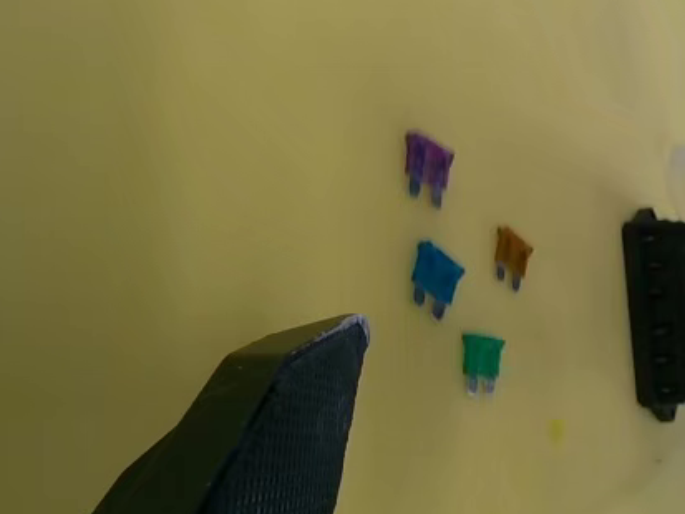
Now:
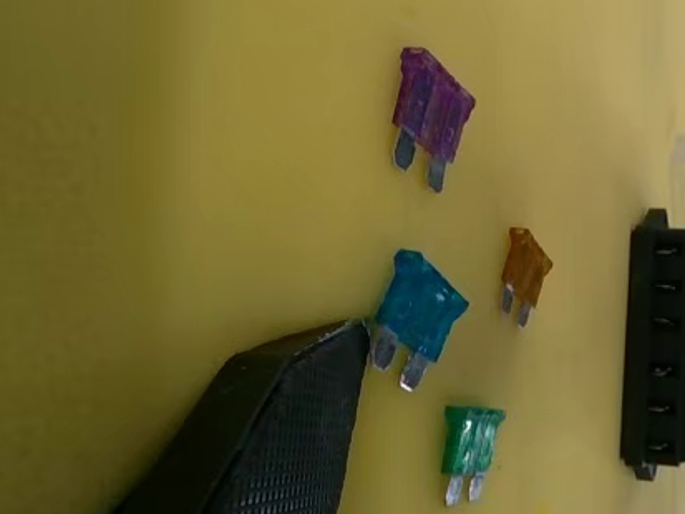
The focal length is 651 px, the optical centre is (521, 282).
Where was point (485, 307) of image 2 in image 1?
[484, 277]
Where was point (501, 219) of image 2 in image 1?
[491, 222]
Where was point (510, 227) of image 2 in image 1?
[496, 227]
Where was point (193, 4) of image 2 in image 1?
[302, 134]
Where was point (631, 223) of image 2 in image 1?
[620, 220]
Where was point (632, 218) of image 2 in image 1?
[621, 216]
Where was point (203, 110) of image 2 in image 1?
[310, 179]
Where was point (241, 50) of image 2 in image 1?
[323, 150]
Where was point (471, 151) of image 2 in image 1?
[461, 182]
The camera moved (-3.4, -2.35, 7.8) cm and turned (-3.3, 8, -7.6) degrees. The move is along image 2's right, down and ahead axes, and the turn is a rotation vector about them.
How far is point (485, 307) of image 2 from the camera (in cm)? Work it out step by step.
Match in image 1: (484, 277)
Lens distortion: small
Corrected for the turn = (484, 277) rotated by (3.3, -8, 7.6) degrees = (395, 228)
Shift in x = 395 − 485 = -90 px
Pixels from centre = 395 − 521 = -126 px
Depth = (focal length × move right − pixels from centre × move ahead) ÷ shift = (651 × (-3.4) − (-126) × 7.8) ÷ (-90) = (-2213.4 − (-982.8)) ÷ (-90) = -1230.6 ÷ (-90) = 13.7 cm
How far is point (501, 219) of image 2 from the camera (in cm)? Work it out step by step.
Match in image 1: (491, 222)
Lens distortion: small
Corrected for the turn = (491, 222) rotated by (3.3, -8, 7.6) degrees = (409, 173)
Shift in x = 409 − 501 = -92 px
Pixels from centre = 409 − 521 = -112 px
Depth = (focal length × move right − pixels from centre × move ahead) ÷ shift = (651 × (-3.4) − (-112) × 7.8) ÷ (-92) = (-2213.4 − (-873.6)) ÷ (-92) = -1339.8 ÷ (-92) = 14.6 cm
